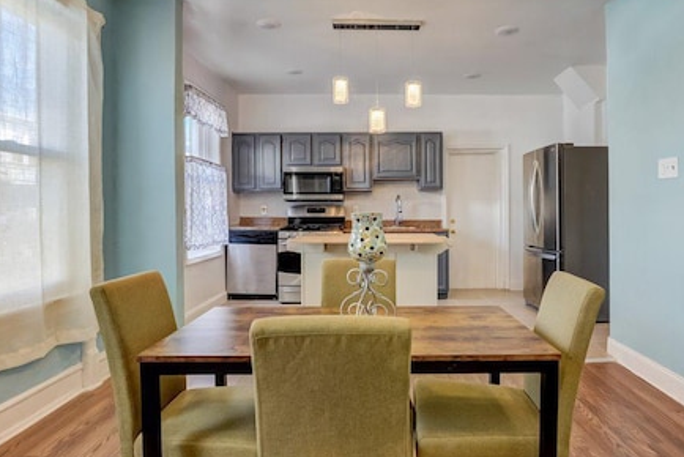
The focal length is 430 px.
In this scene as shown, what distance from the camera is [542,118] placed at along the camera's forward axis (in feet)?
18.5

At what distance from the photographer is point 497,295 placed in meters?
5.53

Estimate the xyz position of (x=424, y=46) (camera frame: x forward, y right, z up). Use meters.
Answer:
(3.85, 0.76, 1.69)

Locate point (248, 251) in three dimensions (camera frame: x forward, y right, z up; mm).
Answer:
(5082, -1116, -251)

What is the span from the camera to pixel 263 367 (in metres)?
1.06

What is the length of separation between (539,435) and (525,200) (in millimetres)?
4075

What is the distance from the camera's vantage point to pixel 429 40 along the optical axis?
3.70 metres

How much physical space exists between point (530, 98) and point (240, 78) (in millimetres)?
3764

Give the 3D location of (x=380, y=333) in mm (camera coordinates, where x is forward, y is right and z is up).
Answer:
(1030, 90, -242)

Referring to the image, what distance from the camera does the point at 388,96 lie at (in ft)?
18.3

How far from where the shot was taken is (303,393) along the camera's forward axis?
3.54 feet

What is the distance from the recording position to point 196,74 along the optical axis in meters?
4.22

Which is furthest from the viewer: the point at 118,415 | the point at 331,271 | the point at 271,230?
the point at 271,230

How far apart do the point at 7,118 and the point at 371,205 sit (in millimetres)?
4249

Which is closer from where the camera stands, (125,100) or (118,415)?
(118,415)

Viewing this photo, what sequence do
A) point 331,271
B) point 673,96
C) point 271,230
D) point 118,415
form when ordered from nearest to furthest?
point 118,415 → point 331,271 → point 673,96 → point 271,230

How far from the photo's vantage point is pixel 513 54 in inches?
161

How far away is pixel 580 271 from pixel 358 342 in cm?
405

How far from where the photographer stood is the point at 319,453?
1126mm

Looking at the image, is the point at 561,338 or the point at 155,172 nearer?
the point at 561,338

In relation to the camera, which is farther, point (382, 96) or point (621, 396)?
point (382, 96)

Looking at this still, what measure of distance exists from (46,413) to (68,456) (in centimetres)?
51

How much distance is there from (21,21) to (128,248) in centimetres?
150
